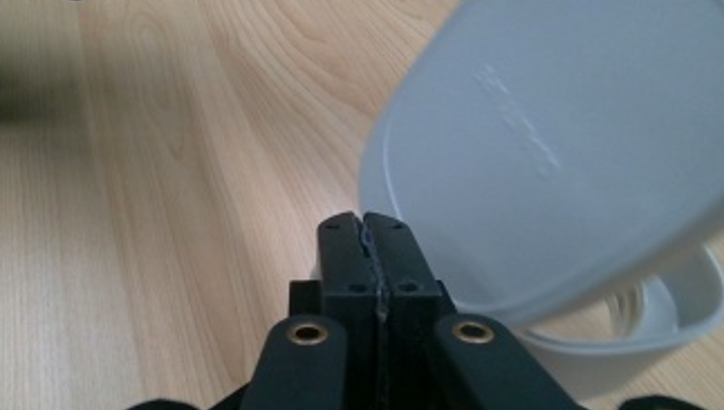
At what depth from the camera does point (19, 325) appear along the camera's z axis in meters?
0.201

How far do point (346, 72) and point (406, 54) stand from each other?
0.059 meters

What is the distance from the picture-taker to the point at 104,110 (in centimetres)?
29.8

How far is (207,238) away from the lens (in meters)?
0.248

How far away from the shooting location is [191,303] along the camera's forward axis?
223mm

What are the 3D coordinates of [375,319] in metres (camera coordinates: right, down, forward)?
(0.002, 0.019, 0.082)

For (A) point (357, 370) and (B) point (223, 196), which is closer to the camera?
(A) point (357, 370)

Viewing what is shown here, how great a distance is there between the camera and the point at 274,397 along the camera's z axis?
2.31 inches

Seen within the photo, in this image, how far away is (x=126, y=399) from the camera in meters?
0.189

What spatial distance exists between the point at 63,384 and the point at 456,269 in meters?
0.167

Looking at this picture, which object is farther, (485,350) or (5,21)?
(5,21)

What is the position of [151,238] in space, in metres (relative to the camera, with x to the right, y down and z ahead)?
(-0.109, 0.017, 0.242)

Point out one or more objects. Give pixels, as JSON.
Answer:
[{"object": "lid", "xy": [583, 119]}, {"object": "container", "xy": [628, 339]}]

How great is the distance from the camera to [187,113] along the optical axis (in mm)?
310

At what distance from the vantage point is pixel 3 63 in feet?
1.026

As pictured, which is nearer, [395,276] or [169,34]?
[395,276]

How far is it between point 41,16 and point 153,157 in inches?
7.31

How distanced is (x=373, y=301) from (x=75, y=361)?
0.576 ft
